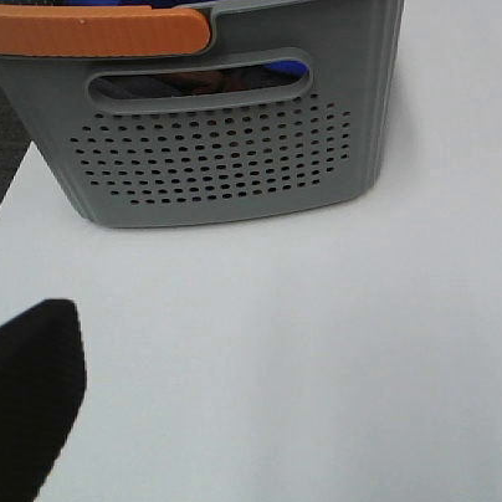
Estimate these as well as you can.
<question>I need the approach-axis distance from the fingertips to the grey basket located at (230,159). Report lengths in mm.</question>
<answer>267</answer>
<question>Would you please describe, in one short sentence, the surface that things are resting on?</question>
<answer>Things are resting on a smooth, plain white surface.</answer>
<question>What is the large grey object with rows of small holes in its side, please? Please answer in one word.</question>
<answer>Basket</answer>
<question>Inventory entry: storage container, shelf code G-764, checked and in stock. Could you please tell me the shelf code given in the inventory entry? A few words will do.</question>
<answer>Shelf code G-764</answer>
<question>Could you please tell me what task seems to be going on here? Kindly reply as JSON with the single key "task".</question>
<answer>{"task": "possibly picking items from or placing items into a container"}</answer>
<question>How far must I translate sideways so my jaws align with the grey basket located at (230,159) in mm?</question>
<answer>58 left</answer>
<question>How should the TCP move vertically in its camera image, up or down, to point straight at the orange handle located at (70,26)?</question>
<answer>up</answer>
